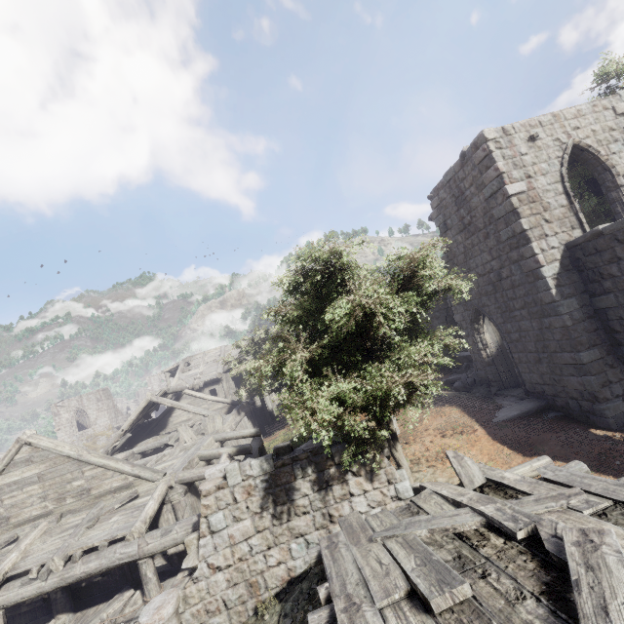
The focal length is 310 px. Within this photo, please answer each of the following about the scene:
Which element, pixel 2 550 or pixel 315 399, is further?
pixel 2 550

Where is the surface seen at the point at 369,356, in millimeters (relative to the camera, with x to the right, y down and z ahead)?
(1565, 1217, 8562)

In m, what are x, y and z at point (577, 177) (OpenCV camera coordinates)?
(10.14, -5.12, 11.91)

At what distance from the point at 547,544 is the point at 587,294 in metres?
9.47

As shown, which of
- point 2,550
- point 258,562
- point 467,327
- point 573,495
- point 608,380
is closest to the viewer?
point 573,495

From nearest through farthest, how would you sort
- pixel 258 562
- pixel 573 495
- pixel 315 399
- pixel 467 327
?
pixel 573 495 < pixel 315 399 < pixel 258 562 < pixel 467 327

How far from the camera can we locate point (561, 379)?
10742 mm

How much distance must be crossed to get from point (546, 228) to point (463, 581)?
35.5ft

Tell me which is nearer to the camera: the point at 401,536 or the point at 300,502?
the point at 401,536

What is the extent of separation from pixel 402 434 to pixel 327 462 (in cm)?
578

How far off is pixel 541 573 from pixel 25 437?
15692mm

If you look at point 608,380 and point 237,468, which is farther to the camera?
point 608,380

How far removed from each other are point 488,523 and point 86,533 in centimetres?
1178

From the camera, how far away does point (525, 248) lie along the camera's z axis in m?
10.4

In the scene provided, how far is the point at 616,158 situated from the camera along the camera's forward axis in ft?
35.7

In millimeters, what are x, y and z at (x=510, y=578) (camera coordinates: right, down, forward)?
(2203, 2961, 3465)

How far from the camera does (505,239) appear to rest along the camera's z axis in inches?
436

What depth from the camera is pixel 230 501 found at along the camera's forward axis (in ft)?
24.6

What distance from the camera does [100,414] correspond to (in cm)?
3859

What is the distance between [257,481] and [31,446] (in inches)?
386

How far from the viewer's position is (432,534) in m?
4.80

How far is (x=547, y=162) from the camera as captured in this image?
10656 millimetres

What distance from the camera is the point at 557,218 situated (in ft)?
34.0
